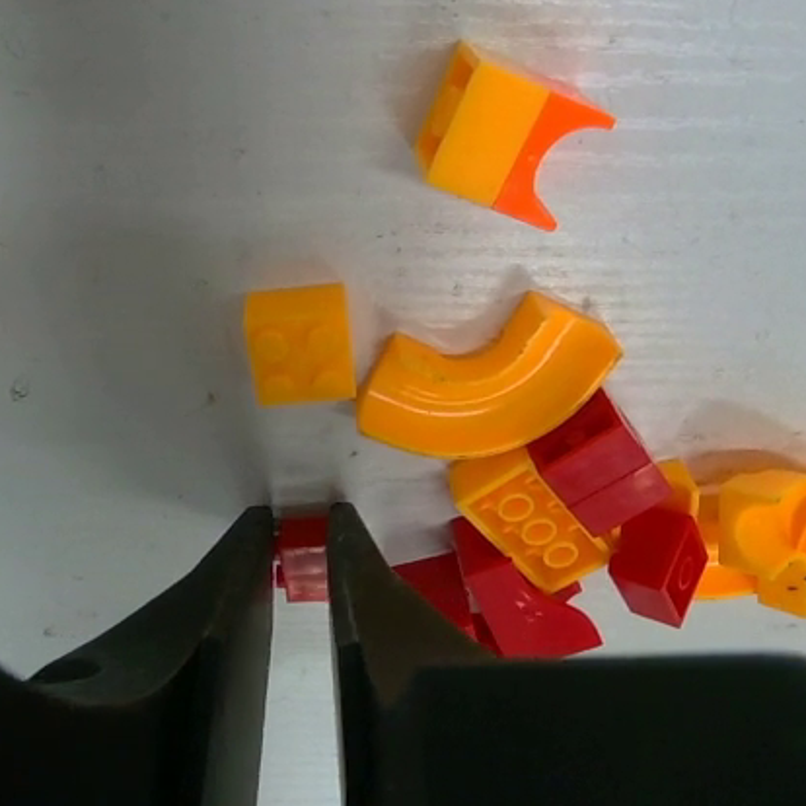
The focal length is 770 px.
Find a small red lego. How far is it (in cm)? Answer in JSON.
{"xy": [660, 557], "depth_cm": 13.7}
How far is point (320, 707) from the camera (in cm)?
18.8
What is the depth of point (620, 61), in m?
0.104
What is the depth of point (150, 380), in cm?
13.1
